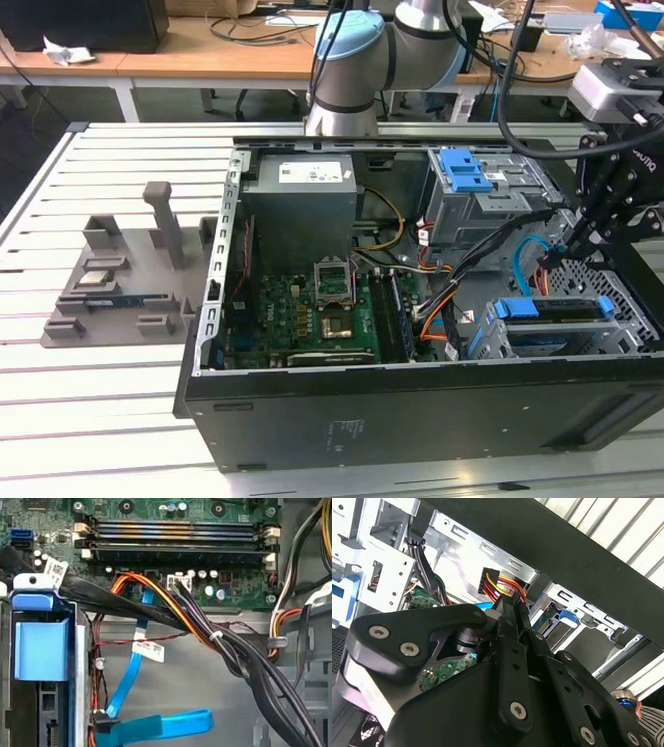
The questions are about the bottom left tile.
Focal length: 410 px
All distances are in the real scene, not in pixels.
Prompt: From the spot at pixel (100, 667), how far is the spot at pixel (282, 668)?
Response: About 0.131 metres apart.

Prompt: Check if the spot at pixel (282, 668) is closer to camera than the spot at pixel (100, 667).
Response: Nope.

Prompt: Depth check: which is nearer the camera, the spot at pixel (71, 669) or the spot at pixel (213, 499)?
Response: The spot at pixel (71, 669) is closer.

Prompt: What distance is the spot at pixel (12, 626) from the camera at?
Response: It's roughly 0.180 metres from the lens.

